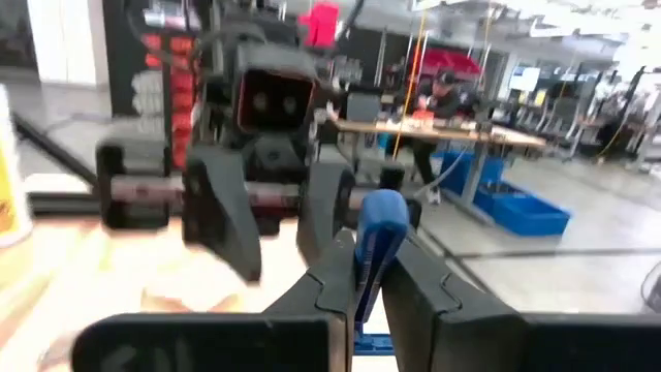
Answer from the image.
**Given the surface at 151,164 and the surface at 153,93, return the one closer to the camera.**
the surface at 151,164

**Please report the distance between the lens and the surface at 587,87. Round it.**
5.1 m

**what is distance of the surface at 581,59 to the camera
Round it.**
5.0 m

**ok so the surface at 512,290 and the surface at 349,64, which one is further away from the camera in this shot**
the surface at 349,64

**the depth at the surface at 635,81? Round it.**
4.9 m

